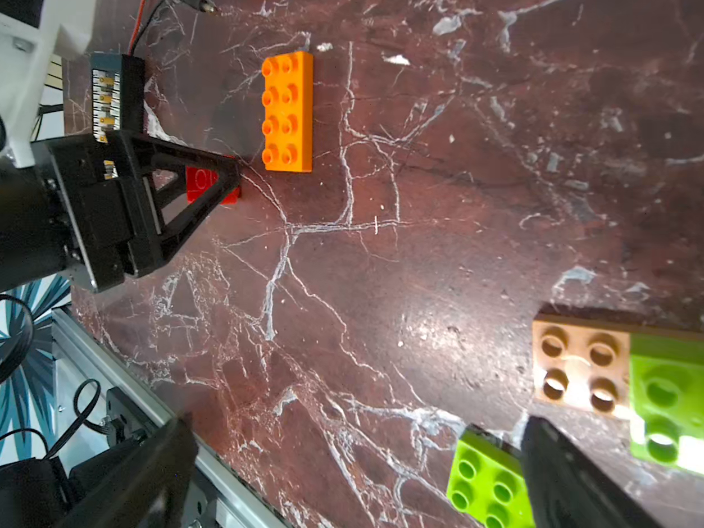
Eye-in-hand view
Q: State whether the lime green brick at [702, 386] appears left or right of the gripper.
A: right
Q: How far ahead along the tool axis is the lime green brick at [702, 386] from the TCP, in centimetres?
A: 1.6
